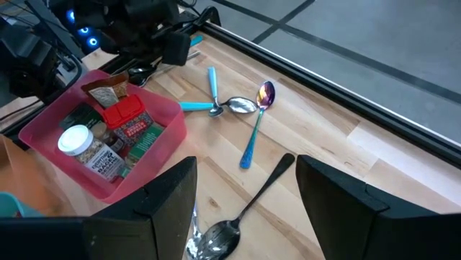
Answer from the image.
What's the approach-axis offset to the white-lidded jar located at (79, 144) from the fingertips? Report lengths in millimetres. Roughly 196 mm
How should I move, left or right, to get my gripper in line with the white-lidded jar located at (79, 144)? Left
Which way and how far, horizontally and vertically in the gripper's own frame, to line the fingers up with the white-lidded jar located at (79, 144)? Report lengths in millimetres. Left by 216 mm, down by 78 mm
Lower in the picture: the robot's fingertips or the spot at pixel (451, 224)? The spot at pixel (451, 224)
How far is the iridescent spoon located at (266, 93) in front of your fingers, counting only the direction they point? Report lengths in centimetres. Roughly 34.0 cm
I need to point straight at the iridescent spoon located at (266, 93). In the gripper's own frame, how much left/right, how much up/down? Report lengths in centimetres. Right by 6.0 cm, down by 3.8 cm
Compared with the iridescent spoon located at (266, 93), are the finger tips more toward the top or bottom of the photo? Bottom
